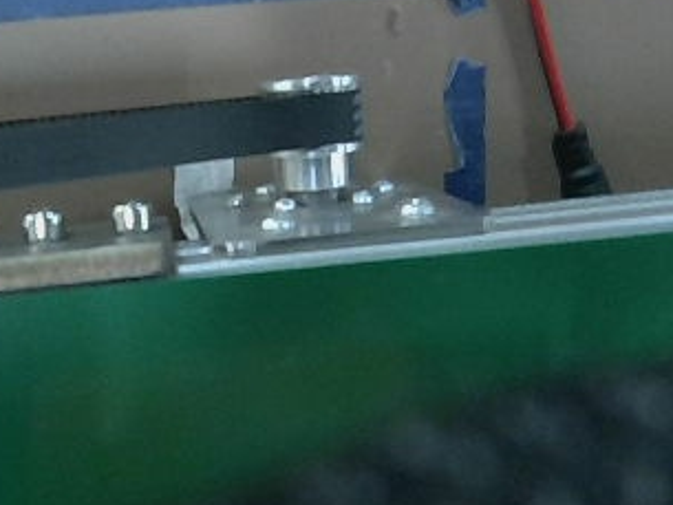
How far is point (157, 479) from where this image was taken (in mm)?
173

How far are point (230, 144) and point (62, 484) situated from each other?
6.8cm

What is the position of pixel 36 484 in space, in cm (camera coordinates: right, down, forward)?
(-5.1, 4.0, 16.9)

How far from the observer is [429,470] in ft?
0.568

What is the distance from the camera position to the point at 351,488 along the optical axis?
16.9cm

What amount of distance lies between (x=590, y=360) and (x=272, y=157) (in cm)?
7.0

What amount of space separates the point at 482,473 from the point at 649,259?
0.049 metres

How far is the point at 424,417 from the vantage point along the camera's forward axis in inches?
7.21

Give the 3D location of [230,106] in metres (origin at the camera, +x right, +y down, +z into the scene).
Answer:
(-0.019, -0.026, 0.188)

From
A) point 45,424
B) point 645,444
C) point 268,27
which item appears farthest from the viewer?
point 268,27

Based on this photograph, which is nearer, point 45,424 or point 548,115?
point 45,424

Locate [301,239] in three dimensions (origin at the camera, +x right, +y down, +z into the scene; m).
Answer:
(-0.006, -0.002, 0.180)

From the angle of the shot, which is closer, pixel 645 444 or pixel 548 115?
pixel 645 444

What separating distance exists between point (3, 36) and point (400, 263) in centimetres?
10.5

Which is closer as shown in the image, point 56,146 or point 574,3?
point 56,146

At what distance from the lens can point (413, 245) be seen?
17.9 centimetres

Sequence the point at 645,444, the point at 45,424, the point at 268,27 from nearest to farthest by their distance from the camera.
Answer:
the point at 45,424
the point at 645,444
the point at 268,27

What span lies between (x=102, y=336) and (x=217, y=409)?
0.077 feet

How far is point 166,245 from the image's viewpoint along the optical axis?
170 millimetres

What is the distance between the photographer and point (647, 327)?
0.190 metres

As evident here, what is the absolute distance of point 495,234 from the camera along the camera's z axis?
7.14 inches

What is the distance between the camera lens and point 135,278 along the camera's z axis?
0.168 metres

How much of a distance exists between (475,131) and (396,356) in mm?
84
